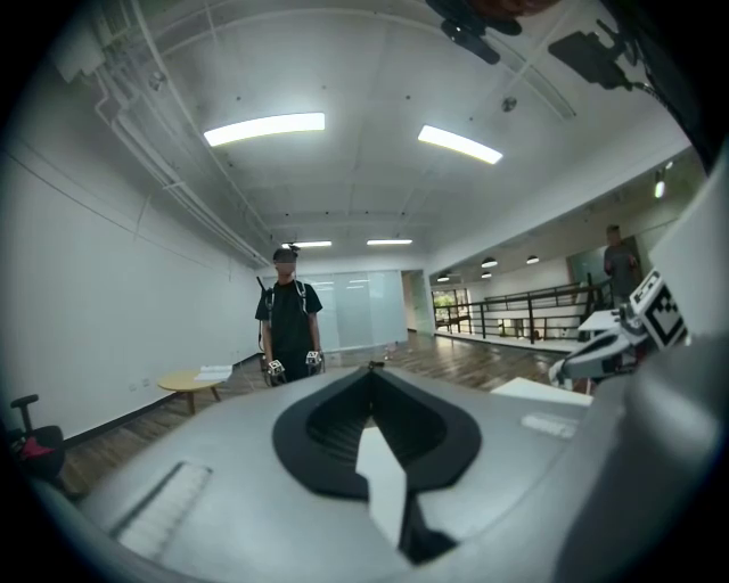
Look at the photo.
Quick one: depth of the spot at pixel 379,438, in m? Around 0.367 metres.
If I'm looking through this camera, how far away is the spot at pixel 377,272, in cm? Approximately 477.1 centimetres.
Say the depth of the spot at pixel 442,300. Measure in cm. It's about 491.6 centimetres away.
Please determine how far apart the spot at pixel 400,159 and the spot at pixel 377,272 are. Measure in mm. approx 2895 millimetres
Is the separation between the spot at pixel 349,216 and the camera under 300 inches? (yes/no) yes
